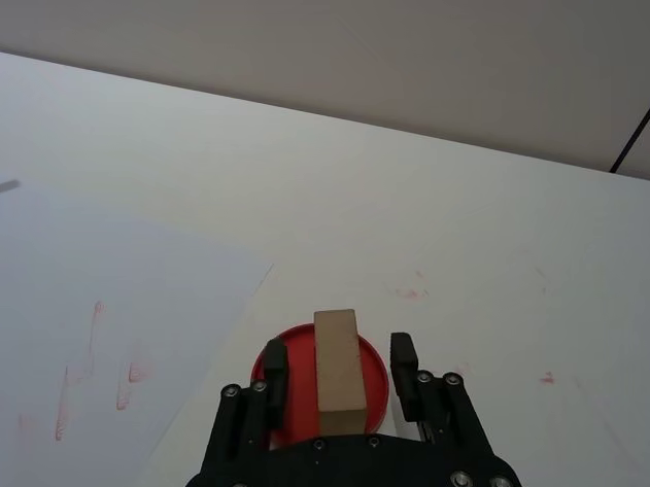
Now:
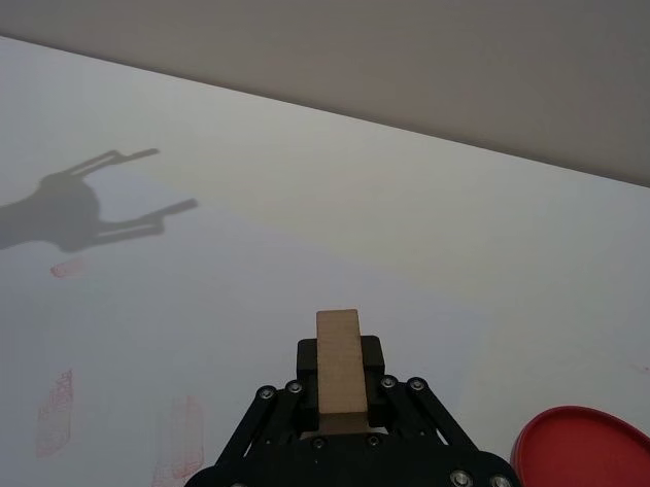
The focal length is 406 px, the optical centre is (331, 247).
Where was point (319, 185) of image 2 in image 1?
[151, 159]
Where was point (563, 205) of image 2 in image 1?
[374, 160]
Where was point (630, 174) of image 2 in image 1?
[439, 129]
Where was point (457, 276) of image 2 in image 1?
[263, 229]
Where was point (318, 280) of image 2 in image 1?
[135, 244]
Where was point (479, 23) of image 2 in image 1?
out of view
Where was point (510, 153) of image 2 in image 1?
[342, 117]
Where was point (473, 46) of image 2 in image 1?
[288, 19]
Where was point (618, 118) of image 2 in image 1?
[419, 80]
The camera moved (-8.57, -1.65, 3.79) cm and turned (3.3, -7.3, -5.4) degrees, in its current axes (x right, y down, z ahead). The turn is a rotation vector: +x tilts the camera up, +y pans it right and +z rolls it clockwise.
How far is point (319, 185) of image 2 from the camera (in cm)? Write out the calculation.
Same point in image 1: (151, 159)
Lens distortion: small
Without the rotation = (151, 159) rotated by (-3.3, 7.3, 5.4) degrees = (219, 173)
Parallax in x = 219 - 319 = -100 px
Pixels from centre = 219 - 331 = -112 px
Depth = (focal length × move right - pixels from centre × move ahead) / parallax = (406 × (-8.57) - (-112) × 3.79) / (-100) = (-3479.42 - (-424.48)) / (-100) = -3054.94 / (-100) = 30.5 cm
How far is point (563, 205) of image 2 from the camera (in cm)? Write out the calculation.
Same point in image 1: (374, 160)
Lens distortion: small
Without the rotation = (374, 160) rotated by (-3.3, 7.3, 5.4) degrees = (434, 189)
Parallax in x = 434 - 563 = -129 px
Pixels from centre = 434 - 331 = 103 px
Depth = (focal length × move right - pixels from centre × move ahead) / parallax = (406 × (-8.57) - 103 × 3.79) / (-129) = (-3479.42 - 390.37) / (-129) = -3869.79 / (-129) = 30.0 cm
